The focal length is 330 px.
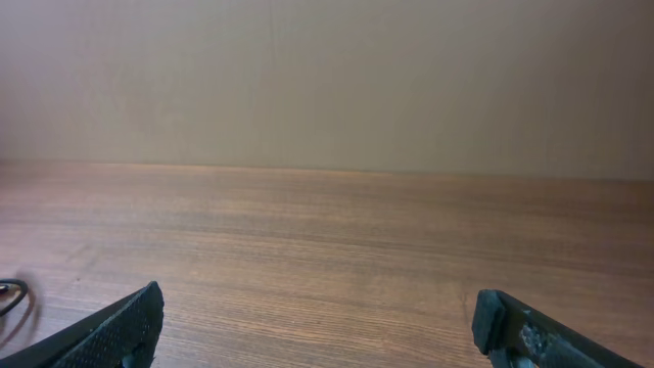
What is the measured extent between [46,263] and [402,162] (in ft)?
1.85

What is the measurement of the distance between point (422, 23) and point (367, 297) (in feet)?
1.40

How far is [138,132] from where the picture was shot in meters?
0.70

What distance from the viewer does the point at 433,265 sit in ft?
1.28

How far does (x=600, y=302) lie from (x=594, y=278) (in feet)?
0.12

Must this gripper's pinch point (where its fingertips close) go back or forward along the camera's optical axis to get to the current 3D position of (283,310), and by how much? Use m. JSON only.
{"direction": "forward", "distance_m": 0.241}

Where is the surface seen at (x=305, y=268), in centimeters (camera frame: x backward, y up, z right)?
(-39.4, -10.1, -2.2)

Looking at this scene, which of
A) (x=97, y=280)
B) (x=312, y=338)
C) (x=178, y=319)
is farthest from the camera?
(x=97, y=280)

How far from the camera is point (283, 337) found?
306mm

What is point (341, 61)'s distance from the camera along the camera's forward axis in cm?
56.7

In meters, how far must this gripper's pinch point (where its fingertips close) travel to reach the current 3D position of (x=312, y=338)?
0.24

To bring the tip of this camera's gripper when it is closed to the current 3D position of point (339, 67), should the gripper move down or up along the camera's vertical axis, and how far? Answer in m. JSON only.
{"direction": "up", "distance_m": 0.234}

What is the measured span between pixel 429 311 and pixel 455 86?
15.10 inches

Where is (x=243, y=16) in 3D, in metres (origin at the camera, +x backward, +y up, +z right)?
(-0.564, 0.284, -0.137)

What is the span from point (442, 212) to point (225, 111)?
44.0 cm

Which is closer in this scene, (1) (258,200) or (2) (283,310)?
(2) (283,310)

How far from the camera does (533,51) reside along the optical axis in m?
0.51

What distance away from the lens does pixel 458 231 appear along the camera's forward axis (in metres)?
0.45

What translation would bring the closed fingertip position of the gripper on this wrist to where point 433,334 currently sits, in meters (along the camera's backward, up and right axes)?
(-0.209, -0.105, 0.102)

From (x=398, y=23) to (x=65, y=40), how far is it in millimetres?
631

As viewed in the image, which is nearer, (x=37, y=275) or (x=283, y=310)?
(x=283, y=310)

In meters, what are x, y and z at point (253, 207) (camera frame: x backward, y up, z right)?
(-0.531, -0.038, -0.111)

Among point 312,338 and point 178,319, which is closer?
point 312,338

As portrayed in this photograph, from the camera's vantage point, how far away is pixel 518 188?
554mm

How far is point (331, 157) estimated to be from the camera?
65.0 cm

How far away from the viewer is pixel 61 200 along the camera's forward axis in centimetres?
57.9

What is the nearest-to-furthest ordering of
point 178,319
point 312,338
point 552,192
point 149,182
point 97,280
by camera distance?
point 312,338 → point 178,319 → point 97,280 → point 552,192 → point 149,182
